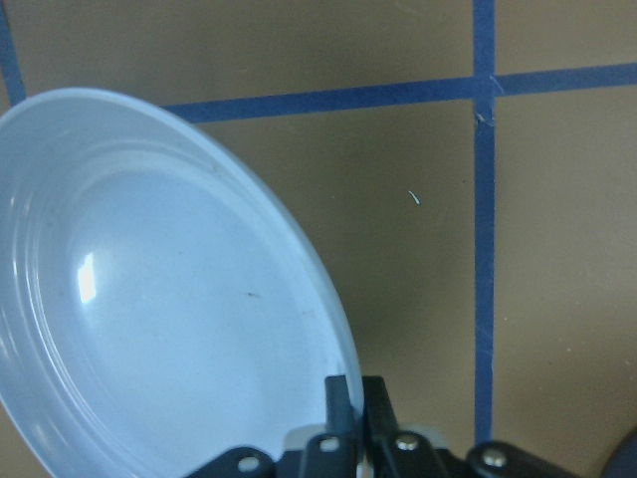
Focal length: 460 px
What distance is the point at (270, 65) from the camera at? I need it in cm. 22.8 centimeters from the camera.
Estimate the camera's range to the point at (582, 62). I need it in cm. Looks like 21.7 centimeters.
Report the depth value at the point at (137, 227). I need it in cm. The point at (137, 227) sits about 19.8 centimeters away.
Please determine how far apart the point at (582, 62) and the point at (171, 255) are. I need it in cm. I get 20.9 centimeters.
Work out how far the point at (544, 347) is from the point at (137, 227). I need it in cm. Roughly 21.8 centimeters.
